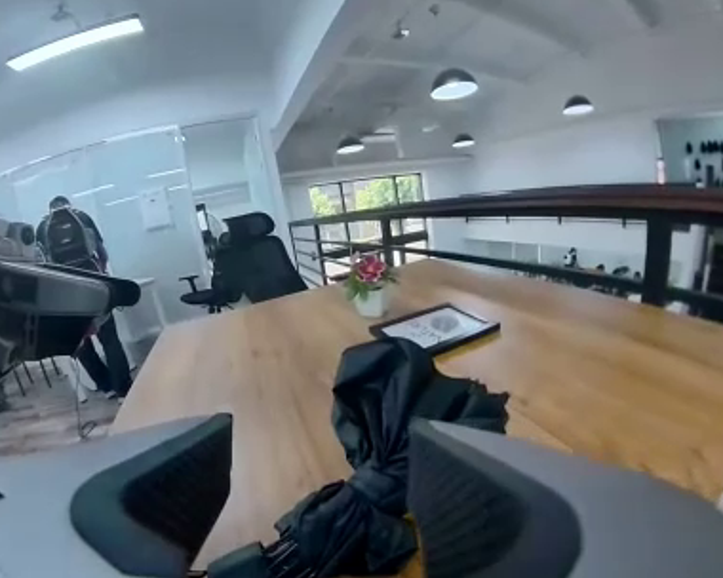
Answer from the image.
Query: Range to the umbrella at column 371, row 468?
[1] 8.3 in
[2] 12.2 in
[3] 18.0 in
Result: 1
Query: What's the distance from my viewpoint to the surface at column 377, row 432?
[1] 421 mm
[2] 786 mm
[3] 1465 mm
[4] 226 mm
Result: 4
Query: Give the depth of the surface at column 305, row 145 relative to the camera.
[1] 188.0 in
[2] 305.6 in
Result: 1
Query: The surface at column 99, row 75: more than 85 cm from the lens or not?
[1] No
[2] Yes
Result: 2
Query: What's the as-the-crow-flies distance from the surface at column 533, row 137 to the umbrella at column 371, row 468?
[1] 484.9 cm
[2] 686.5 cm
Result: 2
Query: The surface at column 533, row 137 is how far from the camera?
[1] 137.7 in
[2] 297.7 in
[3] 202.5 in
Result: 3
